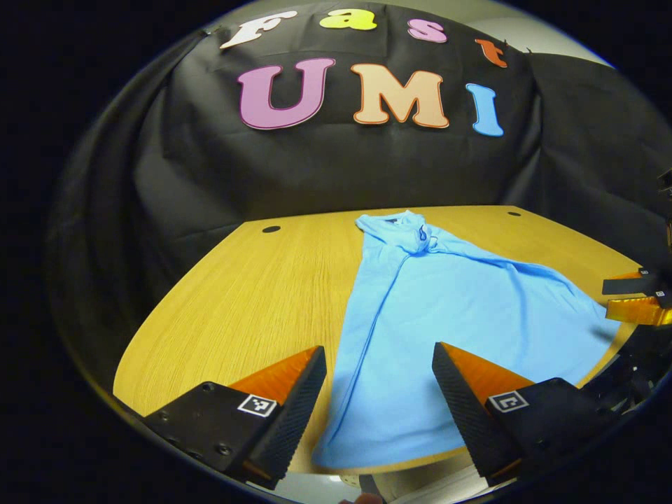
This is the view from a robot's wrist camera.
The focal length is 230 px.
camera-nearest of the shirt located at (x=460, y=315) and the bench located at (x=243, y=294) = the shirt
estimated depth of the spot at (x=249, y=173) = 65.1 cm
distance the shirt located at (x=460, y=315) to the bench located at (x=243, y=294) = 30.6 cm
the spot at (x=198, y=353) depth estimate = 20.5 cm
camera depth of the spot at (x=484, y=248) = 38.4 cm
